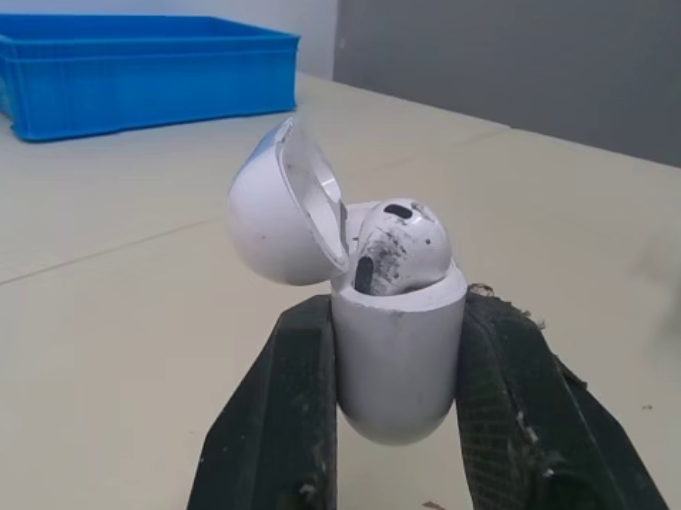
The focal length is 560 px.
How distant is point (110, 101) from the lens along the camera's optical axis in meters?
0.514

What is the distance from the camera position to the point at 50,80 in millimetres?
473

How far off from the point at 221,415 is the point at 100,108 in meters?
0.511

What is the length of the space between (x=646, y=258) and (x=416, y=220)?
1.158 ft

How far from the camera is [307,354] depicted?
7.3 centimetres

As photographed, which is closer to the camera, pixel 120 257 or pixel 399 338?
pixel 399 338

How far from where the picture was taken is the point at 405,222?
78 mm

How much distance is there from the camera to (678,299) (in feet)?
1.058

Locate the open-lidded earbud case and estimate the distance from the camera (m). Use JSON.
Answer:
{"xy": [391, 359], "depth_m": 0.078}

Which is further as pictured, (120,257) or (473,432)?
(120,257)

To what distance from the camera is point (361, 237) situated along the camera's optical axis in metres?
0.079

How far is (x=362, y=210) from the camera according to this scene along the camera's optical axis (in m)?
0.082

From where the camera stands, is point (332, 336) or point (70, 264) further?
point (70, 264)

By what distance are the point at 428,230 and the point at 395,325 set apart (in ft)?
0.046

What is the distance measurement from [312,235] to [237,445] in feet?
0.093

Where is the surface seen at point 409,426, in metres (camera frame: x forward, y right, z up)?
(0.083, 0.010, -0.026)

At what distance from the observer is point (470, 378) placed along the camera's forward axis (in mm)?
78

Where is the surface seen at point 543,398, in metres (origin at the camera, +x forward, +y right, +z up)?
(0.065, 0.024, -0.017)
